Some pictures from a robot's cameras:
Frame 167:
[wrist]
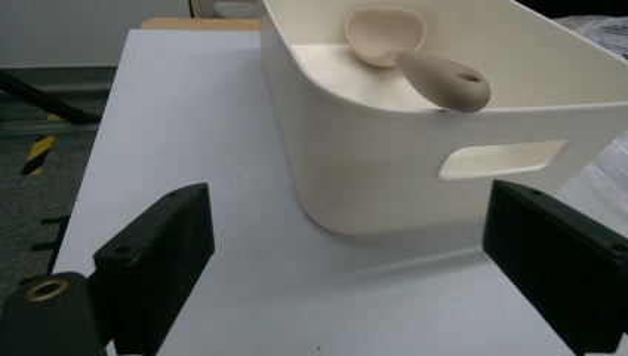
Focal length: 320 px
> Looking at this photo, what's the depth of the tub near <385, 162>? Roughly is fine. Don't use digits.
Fourteen centimetres
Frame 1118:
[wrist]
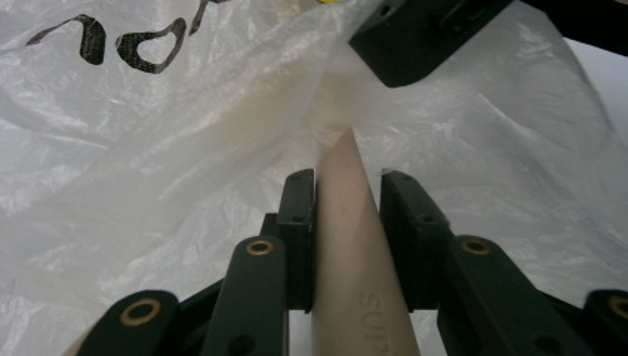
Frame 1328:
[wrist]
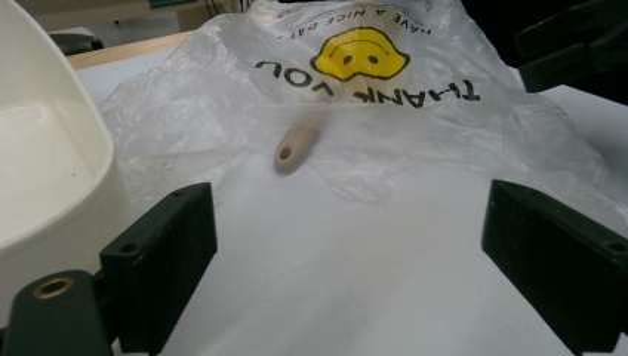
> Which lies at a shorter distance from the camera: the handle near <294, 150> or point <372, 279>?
Point <372, 279>
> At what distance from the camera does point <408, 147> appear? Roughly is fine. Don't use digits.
Twenty-nine centimetres
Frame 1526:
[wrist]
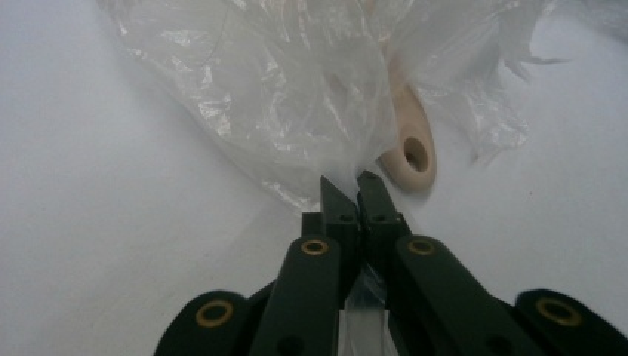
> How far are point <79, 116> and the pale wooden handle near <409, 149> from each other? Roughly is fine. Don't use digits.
Thirteen centimetres
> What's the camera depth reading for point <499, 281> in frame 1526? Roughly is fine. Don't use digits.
Ten centimetres
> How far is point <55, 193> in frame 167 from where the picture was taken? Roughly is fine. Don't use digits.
Ninety-two centimetres
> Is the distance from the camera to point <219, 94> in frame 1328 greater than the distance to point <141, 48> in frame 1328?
No
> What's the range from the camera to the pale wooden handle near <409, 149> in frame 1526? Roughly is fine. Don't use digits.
Ten centimetres
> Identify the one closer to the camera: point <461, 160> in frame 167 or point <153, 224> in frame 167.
Point <153, 224> in frame 167
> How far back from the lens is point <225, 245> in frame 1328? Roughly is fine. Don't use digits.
Twenty centimetres
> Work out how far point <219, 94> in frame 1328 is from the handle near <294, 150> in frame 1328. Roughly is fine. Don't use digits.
Twelve centimetres
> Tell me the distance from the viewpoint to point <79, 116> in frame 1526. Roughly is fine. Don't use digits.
Thirteen centimetres
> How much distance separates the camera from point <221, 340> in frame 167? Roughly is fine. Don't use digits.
Fifteen centimetres
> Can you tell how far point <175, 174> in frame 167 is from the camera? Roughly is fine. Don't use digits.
Twenty-two centimetres
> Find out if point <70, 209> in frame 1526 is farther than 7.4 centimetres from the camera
Yes
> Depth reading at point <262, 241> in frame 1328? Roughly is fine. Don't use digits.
Twenty-one centimetres
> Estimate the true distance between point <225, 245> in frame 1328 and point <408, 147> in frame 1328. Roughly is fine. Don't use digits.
Eighteen centimetres
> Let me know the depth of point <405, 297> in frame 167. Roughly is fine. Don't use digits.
Seventeen centimetres
